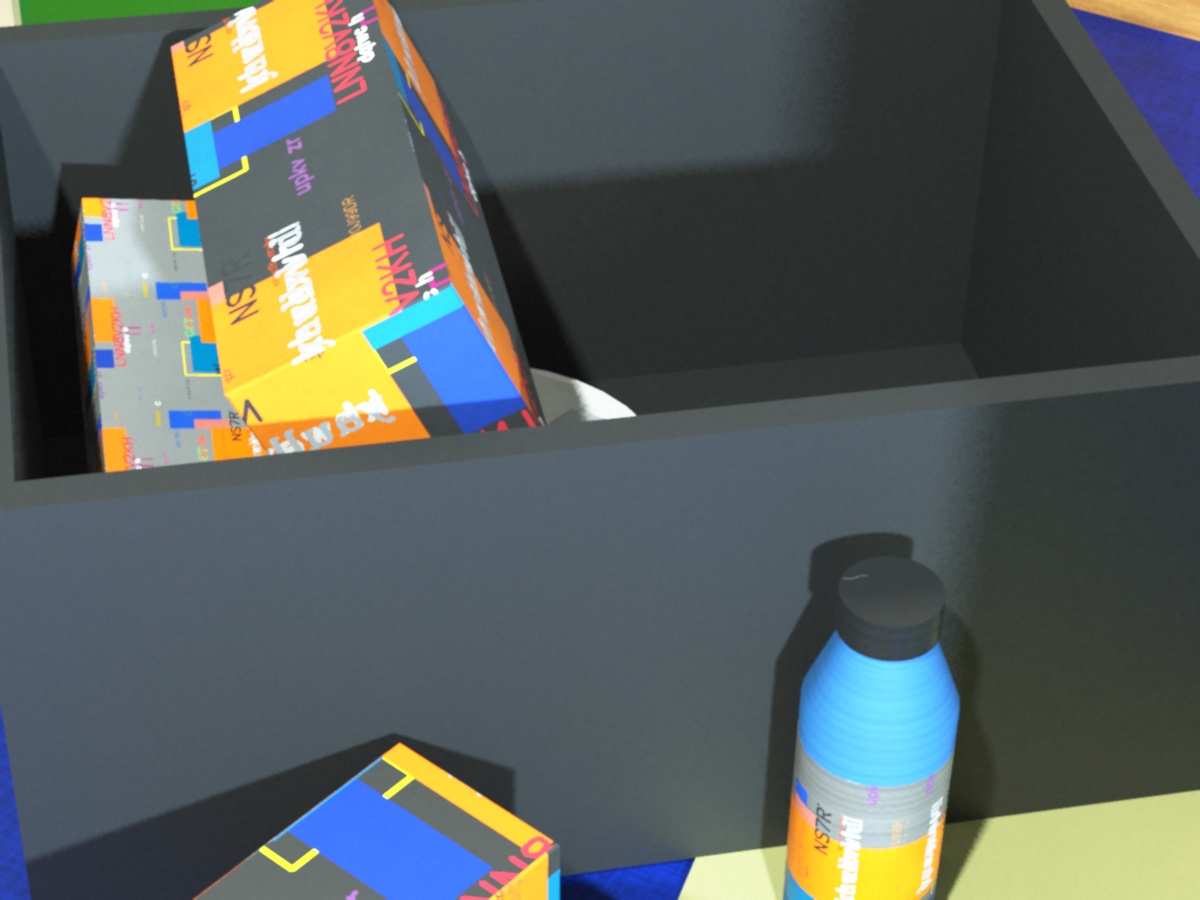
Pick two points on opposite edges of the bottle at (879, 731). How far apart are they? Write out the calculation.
Actual size ≈ 4.5 cm
Edges: (798, 724), (955, 738)
Apparent size = √((955 - 798)² + (738 - 724)²) = 158 px
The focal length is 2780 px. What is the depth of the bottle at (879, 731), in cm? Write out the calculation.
Depth = focal length × actual size / apparent size = 2780 × 4.5 / 158 = 79.2 cm
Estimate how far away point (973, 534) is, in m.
0.817
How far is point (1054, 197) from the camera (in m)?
0.969
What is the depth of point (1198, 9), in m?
1.288
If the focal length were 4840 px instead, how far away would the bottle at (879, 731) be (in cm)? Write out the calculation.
Depth = focal length × actual size / apparent size = 4840 × 4.5 / 158 = 137.8 cm
